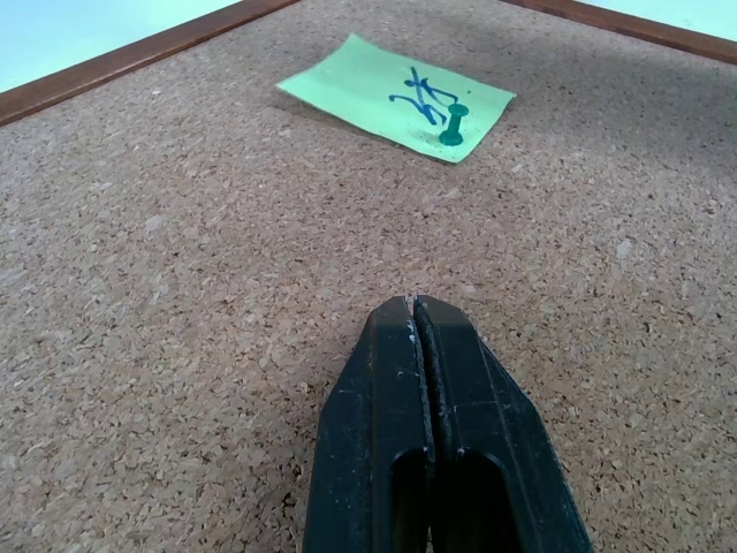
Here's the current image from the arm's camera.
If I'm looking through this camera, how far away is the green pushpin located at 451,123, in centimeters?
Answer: 15.6
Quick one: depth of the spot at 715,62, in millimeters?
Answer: 193
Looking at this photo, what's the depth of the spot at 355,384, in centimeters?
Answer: 7.4
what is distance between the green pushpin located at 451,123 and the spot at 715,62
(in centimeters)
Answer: 13.2
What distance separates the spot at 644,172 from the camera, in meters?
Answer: 0.145
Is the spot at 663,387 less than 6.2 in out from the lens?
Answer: yes
